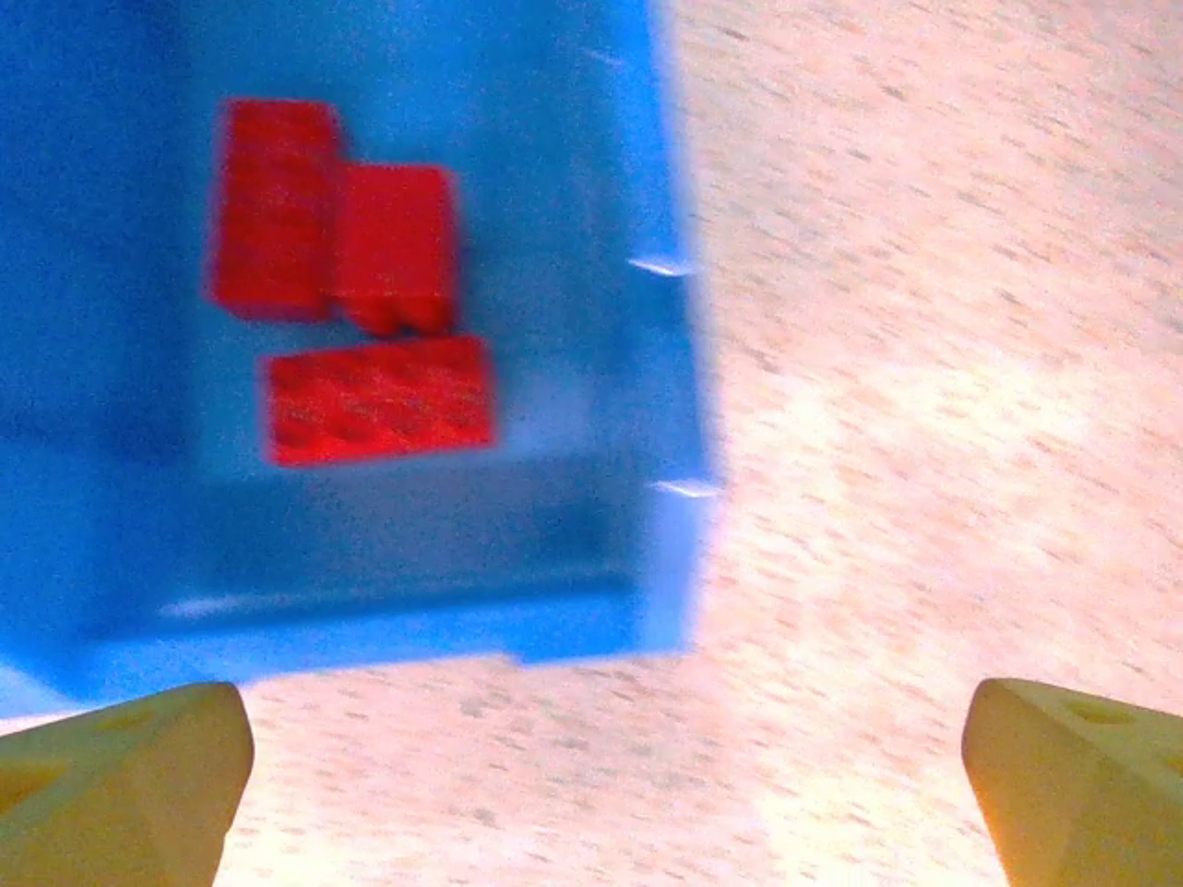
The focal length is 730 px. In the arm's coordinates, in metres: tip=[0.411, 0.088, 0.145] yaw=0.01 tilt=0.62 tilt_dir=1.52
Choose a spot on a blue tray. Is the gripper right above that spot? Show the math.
Blue tray: pixel (170, 558)
Going straight down, the gripper lands at: (590, 649)
Error right in the image ~ -0.120 m
Error up in the image ~ 0.023 m
Image right, in the arm's axes = (cos(yaw), sin(yaw)) = (cos(0.01), sin(0.01)) = (1.000, 0.010)
Image up, in the arm's axes = (-sin(yaw), cos(yaw)) = (-0.010, 1.000)
Move = error right * image right + error up * image up = -0.120 * (1.000, 0.010) + 0.023 * (-0.010, 1.000) = (-0.120, 0.022) m
Target = tip + move = (0.411, 0.088) + (-0.120, 0.022) = (0.291, 0.110) m
Length of the move = sqrt((-0.120)**2 + 0.022**2) = 0.122 m
Lined up (within 0.02 m)? 0.122 >= 0.02, so no
